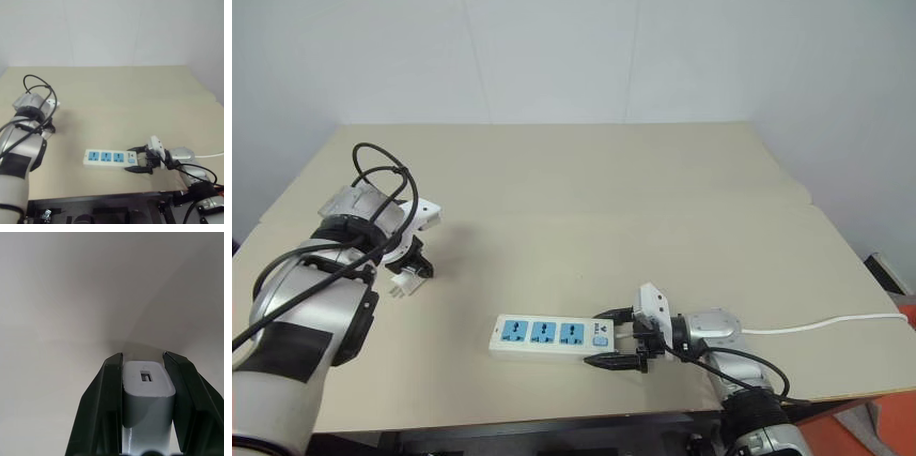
Depth reading at the white charger at pixel <148, 390> in centimetres? Number only. 7.2
how much behind the spot at pixel <143, 448> is the spot at pixel <48, 283>
In centimetres, please. Number only. 2.1
Quick one: depth of the spot at pixel <151, 341> in centimetres? Number only. 10.0
I want to know how far the spot at pixel <197, 379> is from the camera. In centimetres, please. Number only. 6.8
